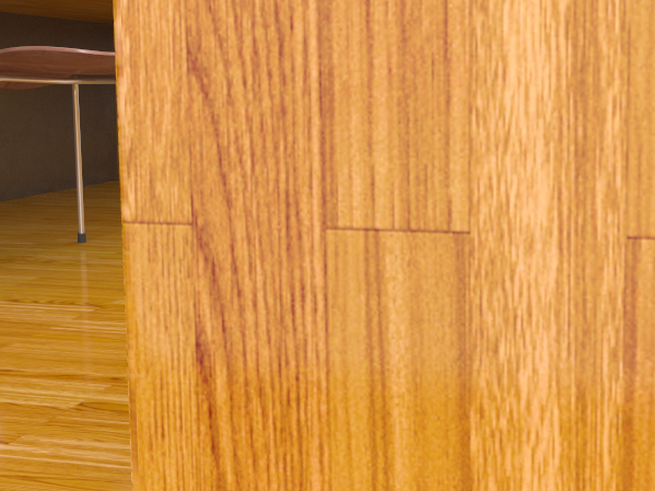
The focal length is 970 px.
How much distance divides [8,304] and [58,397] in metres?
0.51

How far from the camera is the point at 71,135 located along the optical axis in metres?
3.27

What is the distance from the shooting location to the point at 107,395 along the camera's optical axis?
3.58 feet

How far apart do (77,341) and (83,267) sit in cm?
56

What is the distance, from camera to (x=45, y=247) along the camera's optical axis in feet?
6.86

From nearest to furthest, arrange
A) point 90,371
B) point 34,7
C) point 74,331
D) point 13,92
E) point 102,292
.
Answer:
point 90,371 < point 74,331 < point 102,292 < point 34,7 < point 13,92

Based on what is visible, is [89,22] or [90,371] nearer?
[90,371]

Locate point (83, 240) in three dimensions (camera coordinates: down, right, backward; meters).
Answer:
(-0.01, -0.53, -2.14)

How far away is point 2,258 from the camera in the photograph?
1967 millimetres

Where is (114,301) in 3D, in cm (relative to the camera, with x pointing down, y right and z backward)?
(9, -33, -156)

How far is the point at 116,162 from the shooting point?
3.54 metres

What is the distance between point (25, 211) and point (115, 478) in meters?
1.96

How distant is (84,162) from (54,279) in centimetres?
168

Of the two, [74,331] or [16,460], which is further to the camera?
[74,331]

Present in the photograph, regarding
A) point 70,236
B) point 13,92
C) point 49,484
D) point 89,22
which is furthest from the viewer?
point 89,22

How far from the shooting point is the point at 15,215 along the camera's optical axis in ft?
8.56

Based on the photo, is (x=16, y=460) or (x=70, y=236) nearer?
(x=16, y=460)

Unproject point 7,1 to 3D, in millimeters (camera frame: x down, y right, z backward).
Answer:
(-635, -831, -2550)

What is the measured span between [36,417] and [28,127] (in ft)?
7.17

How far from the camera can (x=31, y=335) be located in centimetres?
136

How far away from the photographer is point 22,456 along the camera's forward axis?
92cm

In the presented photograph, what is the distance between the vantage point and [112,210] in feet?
8.82

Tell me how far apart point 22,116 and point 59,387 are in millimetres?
2071
